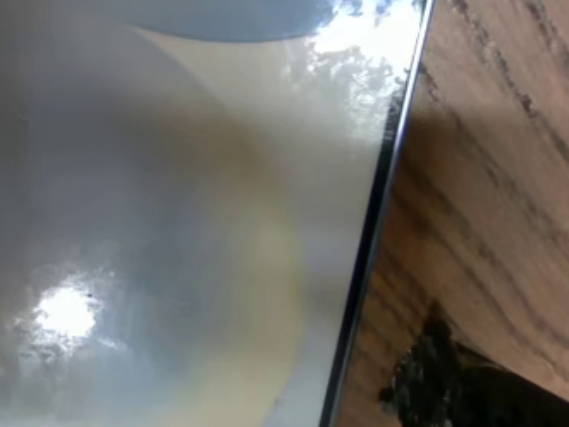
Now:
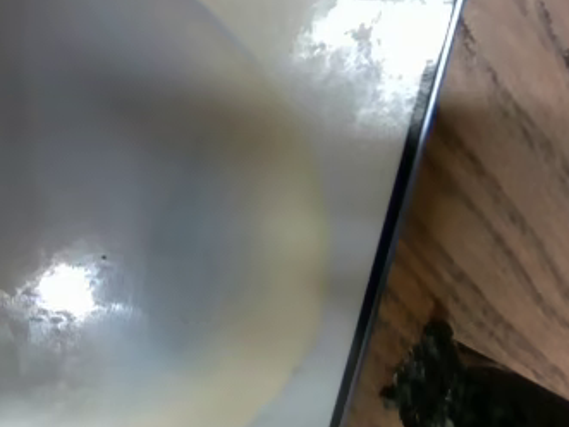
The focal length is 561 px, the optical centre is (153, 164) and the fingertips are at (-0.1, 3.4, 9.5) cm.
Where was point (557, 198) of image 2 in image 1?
[523, 234]
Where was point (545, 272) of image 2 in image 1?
[516, 304]
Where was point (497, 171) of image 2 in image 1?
[465, 208]
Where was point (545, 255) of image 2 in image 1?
[515, 287]
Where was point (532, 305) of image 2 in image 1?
[505, 335]
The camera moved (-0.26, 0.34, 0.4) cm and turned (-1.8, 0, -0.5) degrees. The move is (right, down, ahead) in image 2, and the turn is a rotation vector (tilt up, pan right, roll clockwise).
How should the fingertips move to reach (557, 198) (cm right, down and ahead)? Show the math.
Match in image 1: (523, 234)
Lens distortion: small
Corrected for the turn = (523, 234) rotated by (1.8, 0, 0.5) degrees = (521, 219)
Parallax in x = 521 - 557 = -36 px
Pixels from centre = 521 - 153 = 368 px
Depth = (focal length * move right - pixels from centre * move ahead) / parallax = (561 * (-0.26) - 368 * 0.4) / (-36) = (-145.86 - 147.2) / (-36) = -293.06 / (-36) = 8.1 cm
Right of the camera = (x - centre x) * depth / focal length = (557 - 153) * 8.1 / 561 = 5.8 cm
Down from the camera = (y - centre y) * depth / focal length = (198 - 164) * 8.1 / 561 = 0.5 cm
From the fingertips = (right, down, depth) - fingertips = (5.8, 0.5, 8.1) - (-0.1, 3.4, 9.5) = (5.9, -2.9, -1.4) cm
Between the fingers? no
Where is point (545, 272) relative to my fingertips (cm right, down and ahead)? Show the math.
Match in image 1: (516, 304)
Lens distortion: small
Corrected for the turn = (516, 304) rotated by (1.8, 0, 0.5) degrees = (512, 289)
Parallax in x = 512 - 545 = -33 px
Pixels from centre = 512 - 153 = 359 px
Depth = (focal length * move right - pixels from centre * move ahead) / parallax = (561 * (-0.26) - 359 * 0.4) / (-33) = (-145.86 - 143.6) / (-33) = -289.46 / (-33) = 8.8 cm
Right of the camera = (x - centre x) * depth / focal length = (545 - 153) * 8.8 / 561 = 6.1 cm
Down from the camera = (y - centre y) * depth / focal length = (272 - 164) * 8.8 / 561 = 1.7 cm
From the fingertips = (right, down, depth) - fingertips = (6.1, 1.7, 8.8) - (-0.1, 3.4, 9.5) = (6.2, -1.7, -0.7) cm
Between the fingers? no
